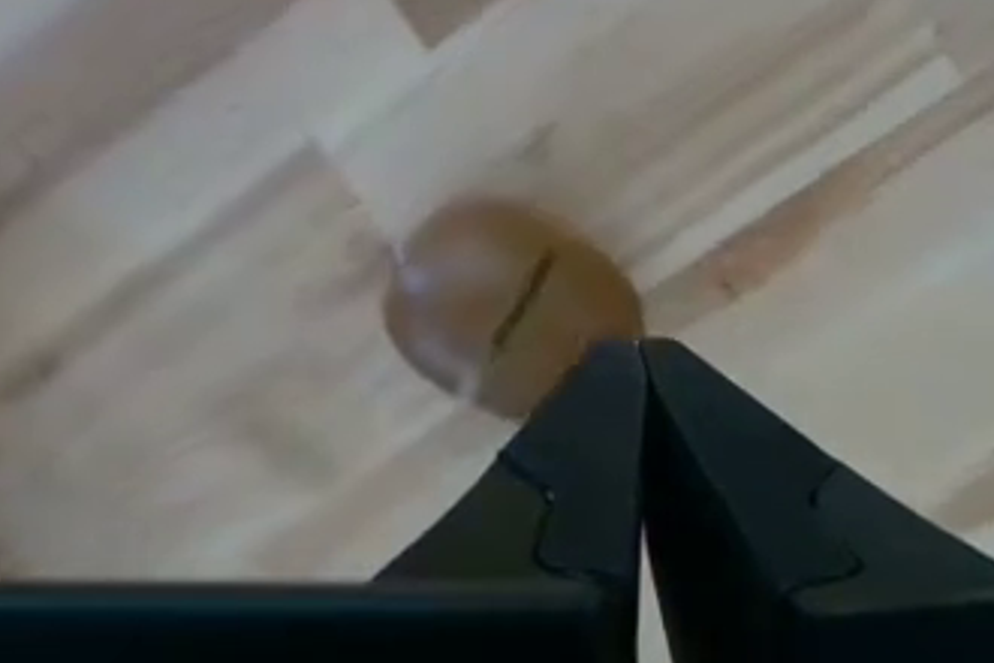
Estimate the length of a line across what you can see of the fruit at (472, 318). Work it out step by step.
Physical size ≈ 5.5 cm
Opposite edges: (409, 363), (587, 239)
Size in pixels = √((587 − 409)² + (363 − 239)²) = 217 px
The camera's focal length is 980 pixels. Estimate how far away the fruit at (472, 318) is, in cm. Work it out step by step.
Distance = focal length × physical size / size in pixels = 980 × 5.5 / 217 = 24.8 cm
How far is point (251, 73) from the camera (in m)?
0.27
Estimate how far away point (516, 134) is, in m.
0.27
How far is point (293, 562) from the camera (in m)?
0.29
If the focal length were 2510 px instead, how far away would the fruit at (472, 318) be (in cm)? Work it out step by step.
Distance = focal length × physical size / size in pixels = 2510 × 5.5 / 217 = 63.6 cm
